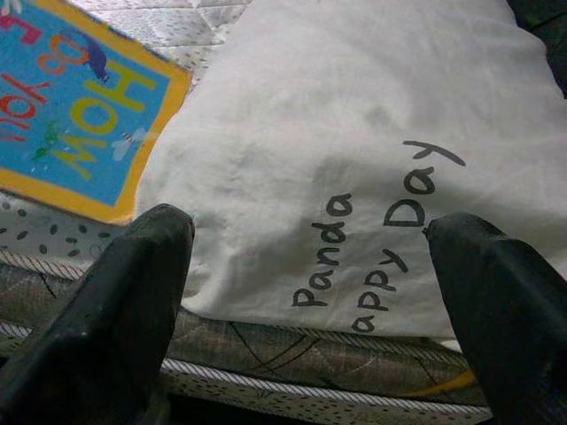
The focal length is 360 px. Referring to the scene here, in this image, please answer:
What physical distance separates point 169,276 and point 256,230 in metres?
0.146

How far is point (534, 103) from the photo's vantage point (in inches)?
9.94

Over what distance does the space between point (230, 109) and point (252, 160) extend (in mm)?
45

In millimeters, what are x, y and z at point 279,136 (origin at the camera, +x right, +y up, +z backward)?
(-3, 45, -225)

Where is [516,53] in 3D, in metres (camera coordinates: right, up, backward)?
(0.184, 0.123, -0.284)

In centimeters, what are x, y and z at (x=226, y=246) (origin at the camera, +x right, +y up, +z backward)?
(-3.7, -2.4, -23.5)

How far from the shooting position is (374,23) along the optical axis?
10.80 inches

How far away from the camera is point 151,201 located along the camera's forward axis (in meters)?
0.259

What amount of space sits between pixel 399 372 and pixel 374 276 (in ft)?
0.352

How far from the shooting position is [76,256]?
0.283 metres

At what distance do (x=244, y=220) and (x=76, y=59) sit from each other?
0.206 metres

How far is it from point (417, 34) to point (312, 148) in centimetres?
13.8

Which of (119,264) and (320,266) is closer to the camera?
(119,264)

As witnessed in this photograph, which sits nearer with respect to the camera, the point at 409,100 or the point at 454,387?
the point at 409,100

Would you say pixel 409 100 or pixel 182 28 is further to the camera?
pixel 182 28

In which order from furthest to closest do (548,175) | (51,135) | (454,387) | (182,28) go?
(182,28) → (454,387) → (51,135) → (548,175)

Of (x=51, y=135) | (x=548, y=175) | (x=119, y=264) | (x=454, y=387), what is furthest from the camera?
(x=454, y=387)

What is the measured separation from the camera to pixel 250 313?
0.821 feet

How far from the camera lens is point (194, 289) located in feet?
0.849

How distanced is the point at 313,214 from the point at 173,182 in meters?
0.101

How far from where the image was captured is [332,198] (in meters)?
0.214

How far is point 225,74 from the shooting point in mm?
274

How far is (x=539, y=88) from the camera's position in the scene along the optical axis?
0.875 ft
